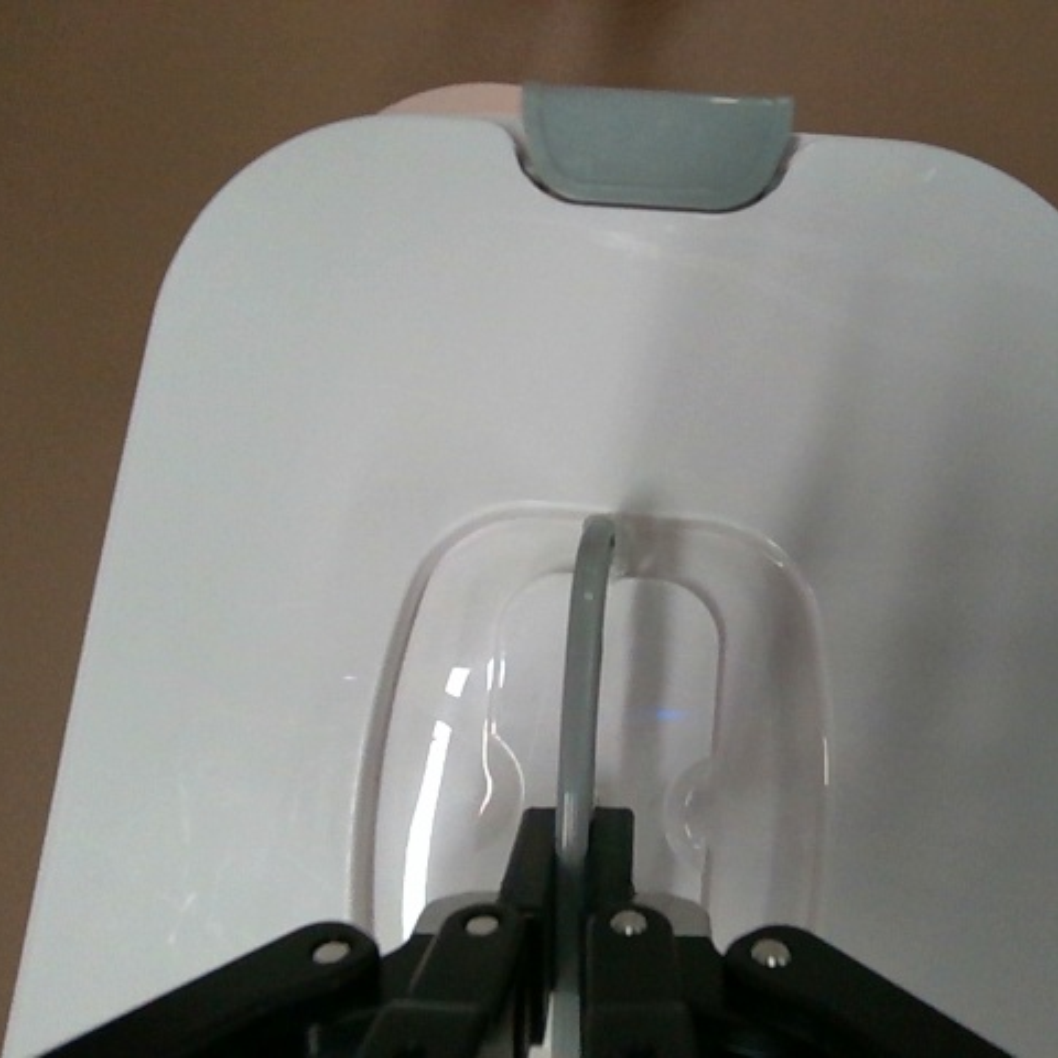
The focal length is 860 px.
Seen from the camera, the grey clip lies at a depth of 8in.
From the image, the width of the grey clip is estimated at 1in.
